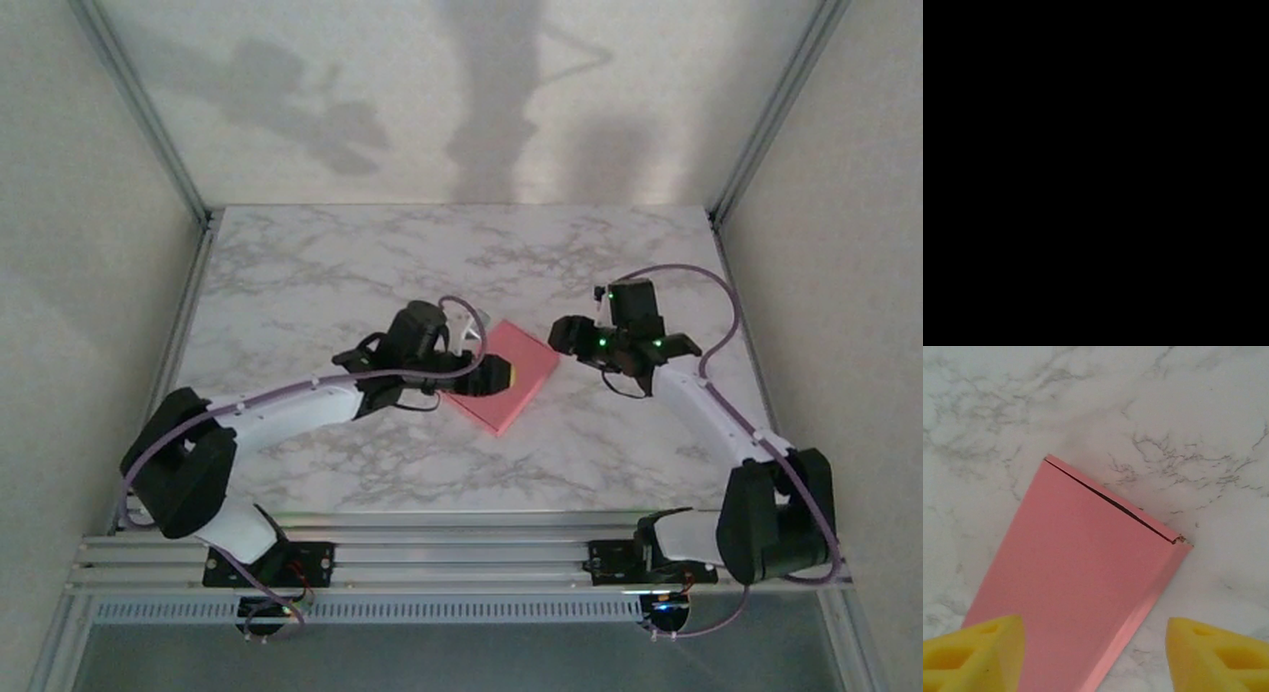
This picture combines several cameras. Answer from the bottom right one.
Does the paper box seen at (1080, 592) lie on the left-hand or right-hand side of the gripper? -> left
